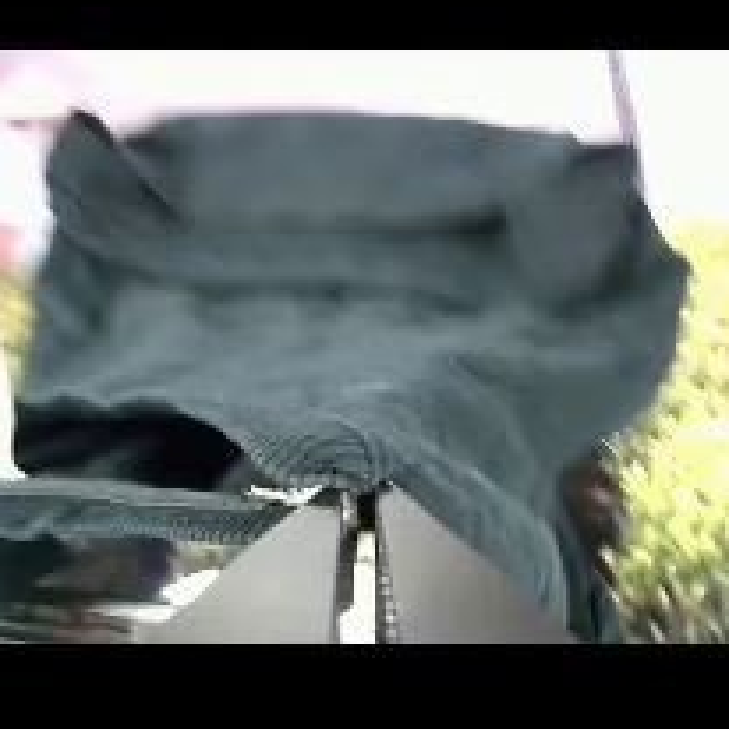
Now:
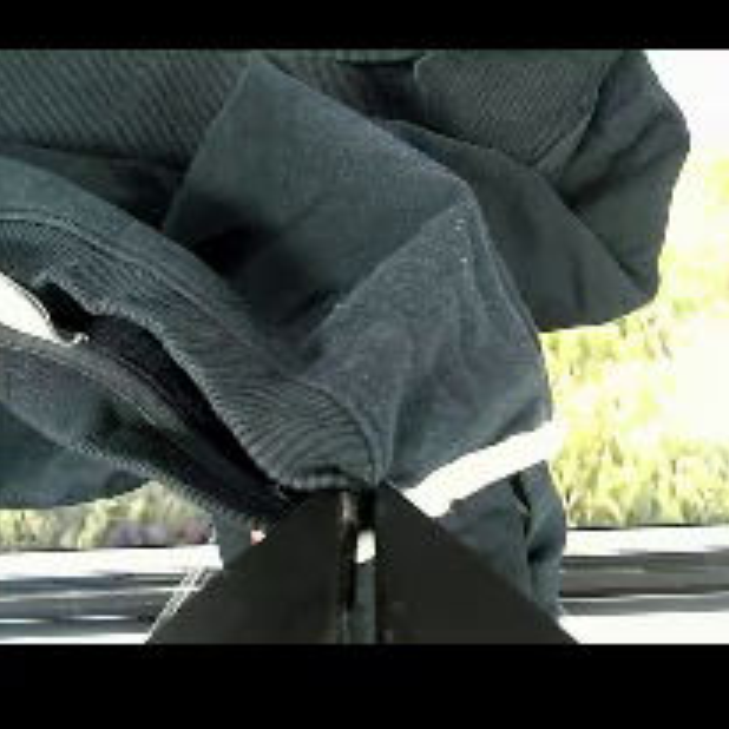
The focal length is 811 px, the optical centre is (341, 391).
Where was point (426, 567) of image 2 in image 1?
on the gripper
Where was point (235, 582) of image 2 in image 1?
on the gripper
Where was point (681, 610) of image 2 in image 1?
out of view
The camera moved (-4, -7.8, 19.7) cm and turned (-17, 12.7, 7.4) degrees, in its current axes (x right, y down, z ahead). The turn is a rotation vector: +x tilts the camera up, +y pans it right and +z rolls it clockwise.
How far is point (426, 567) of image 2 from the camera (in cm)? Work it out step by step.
In image 1: it moves with the camera, so can't triangulate
Depth ≈ 14.4 cm
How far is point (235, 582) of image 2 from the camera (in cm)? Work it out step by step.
In image 1: it moves with the camera, so can't triangulate
Depth ≈ 14.3 cm
